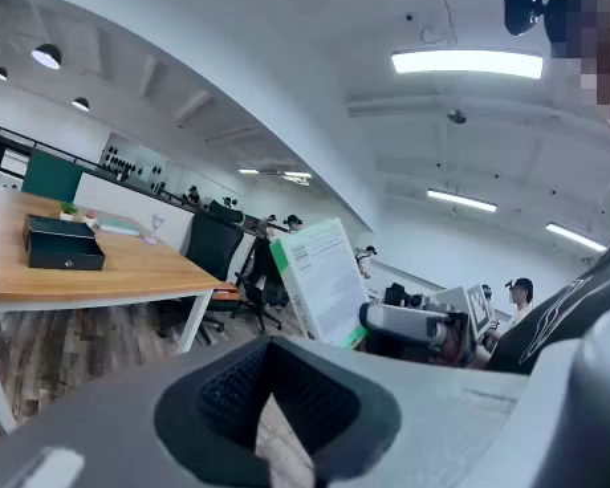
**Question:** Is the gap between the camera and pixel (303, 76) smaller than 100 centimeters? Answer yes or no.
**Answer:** no

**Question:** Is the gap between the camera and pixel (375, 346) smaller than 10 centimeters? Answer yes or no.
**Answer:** no

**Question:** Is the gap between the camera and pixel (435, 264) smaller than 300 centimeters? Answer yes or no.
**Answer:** no

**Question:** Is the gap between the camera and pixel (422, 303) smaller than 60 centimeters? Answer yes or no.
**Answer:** yes

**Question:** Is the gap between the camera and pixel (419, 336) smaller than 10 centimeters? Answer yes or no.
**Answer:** no

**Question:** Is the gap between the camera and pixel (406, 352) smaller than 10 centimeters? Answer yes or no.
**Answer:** no

